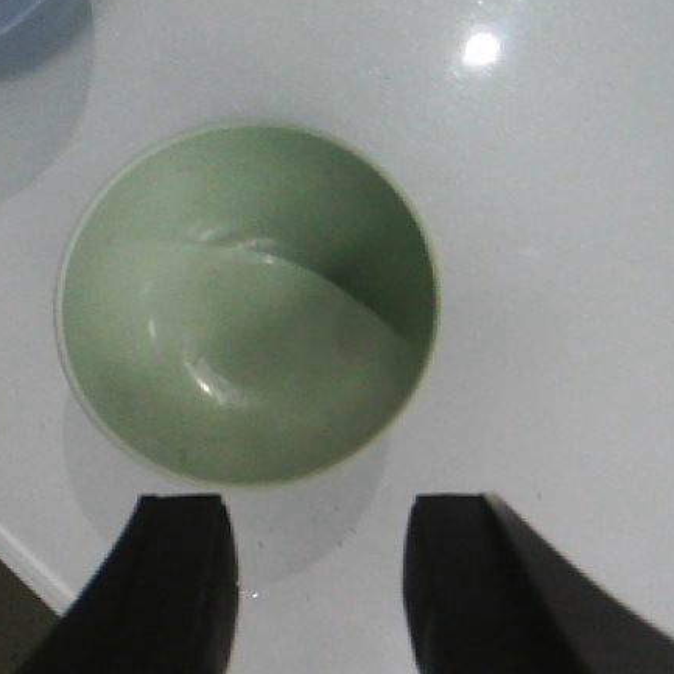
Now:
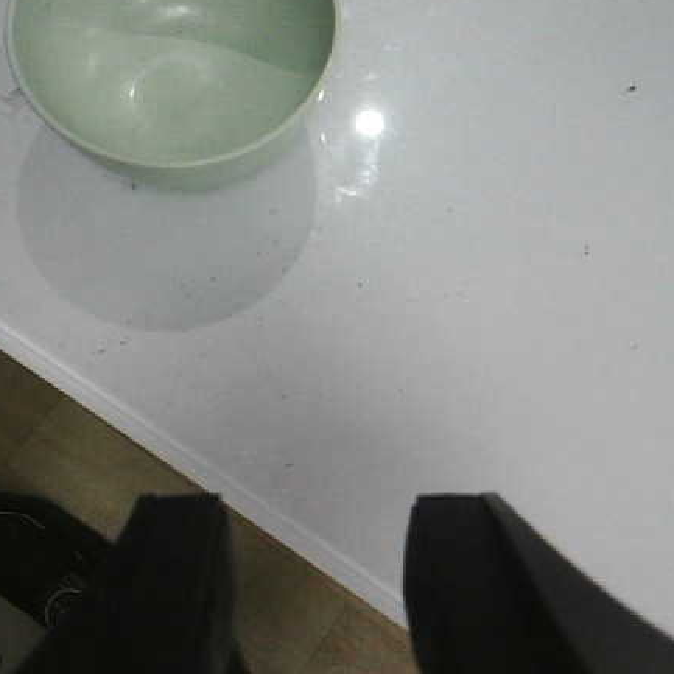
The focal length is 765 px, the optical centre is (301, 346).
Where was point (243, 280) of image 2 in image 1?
[294, 555]
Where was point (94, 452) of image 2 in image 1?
hidden
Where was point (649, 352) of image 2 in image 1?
out of view
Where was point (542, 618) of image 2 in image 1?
on the gripper
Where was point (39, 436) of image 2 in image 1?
hidden
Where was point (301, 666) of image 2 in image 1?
hidden
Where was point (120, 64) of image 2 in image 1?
[186, 276]
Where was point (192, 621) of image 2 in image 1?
on the gripper
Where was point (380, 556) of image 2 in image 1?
out of view
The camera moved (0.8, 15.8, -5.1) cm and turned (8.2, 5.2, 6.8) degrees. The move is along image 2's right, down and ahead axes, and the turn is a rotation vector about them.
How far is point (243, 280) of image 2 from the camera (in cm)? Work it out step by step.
Match in image 1: (294, 555)
Lens distortion: small
Corrected for the turn = (294, 555) rotated by (-8.2, -5.2, -6.8) degrees = (255, 683)
Disparity in y = 683 - 280 = 403 px
Pixels from centre = 683 - 346 = 337 px
Depth = (focal length × move down - pixels from centre × move ahead) / disparity = (765 × 15.8 - 337 × (-5.1)) / 403 = (12087 - (-1718.7)) / 403 = 13805.7 / 403 = 34.3 cm
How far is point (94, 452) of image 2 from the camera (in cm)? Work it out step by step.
Match in image 1: hidden, so can't triangulate
Depth by eye ≈ 110.8 cm
